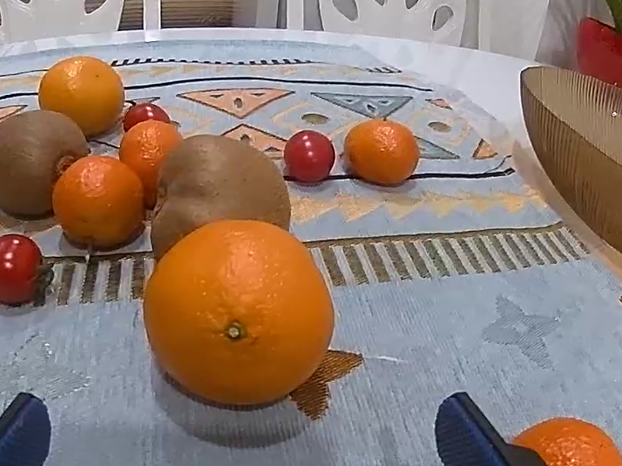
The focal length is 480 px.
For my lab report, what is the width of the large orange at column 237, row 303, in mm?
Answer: 56 mm
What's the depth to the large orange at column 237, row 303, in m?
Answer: 0.127 m
